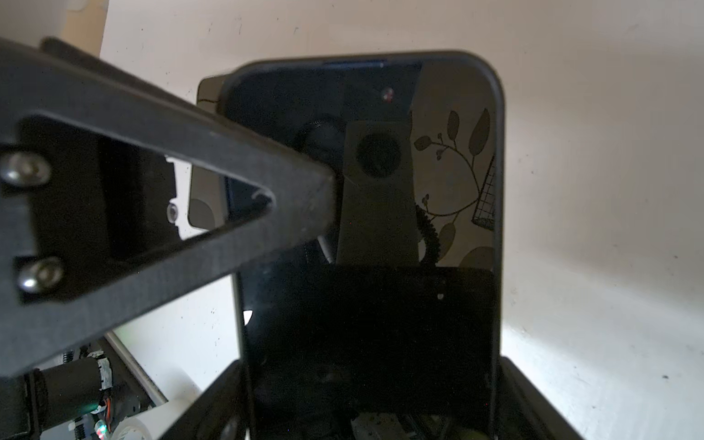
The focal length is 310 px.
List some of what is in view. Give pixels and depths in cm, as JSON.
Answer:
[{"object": "phone", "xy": [371, 314], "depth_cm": 8.9}, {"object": "white table", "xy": [631, 173], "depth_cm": 14.2}]

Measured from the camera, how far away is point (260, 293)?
0.300 feet

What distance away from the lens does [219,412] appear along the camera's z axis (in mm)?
81

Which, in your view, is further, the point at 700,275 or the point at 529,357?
the point at 529,357

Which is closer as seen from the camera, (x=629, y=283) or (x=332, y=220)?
(x=332, y=220)

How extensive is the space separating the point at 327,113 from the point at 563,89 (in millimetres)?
148

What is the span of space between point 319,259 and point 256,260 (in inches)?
0.71

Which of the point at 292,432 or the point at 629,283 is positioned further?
the point at 629,283

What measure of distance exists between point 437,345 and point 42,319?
0.304 ft

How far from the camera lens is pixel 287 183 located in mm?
75

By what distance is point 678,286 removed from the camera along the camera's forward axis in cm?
13.4

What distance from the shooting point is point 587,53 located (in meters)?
0.15

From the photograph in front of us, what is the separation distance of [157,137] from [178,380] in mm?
370

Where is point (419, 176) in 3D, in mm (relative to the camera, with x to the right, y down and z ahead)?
(19, -11, 83)

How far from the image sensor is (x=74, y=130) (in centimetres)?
7.3

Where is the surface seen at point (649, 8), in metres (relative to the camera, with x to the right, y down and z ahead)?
(0.146, -0.097, 0.137)

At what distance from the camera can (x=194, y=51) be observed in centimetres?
35.7

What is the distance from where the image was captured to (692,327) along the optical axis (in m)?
0.13
